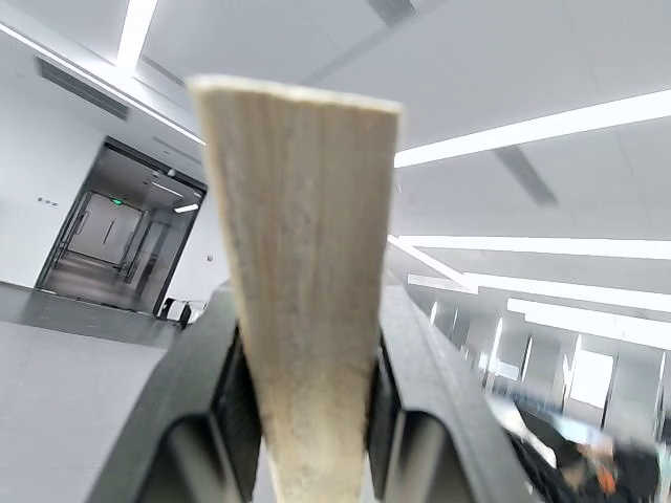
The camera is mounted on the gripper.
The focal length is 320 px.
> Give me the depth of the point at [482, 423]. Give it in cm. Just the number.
6.1
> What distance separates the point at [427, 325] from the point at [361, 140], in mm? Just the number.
41
